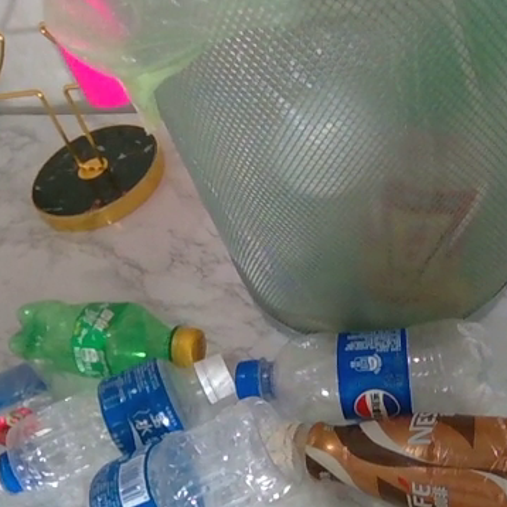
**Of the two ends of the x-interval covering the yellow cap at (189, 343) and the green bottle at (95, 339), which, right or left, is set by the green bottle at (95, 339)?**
left

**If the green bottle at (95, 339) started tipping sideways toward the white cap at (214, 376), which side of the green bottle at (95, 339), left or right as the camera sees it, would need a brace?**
right

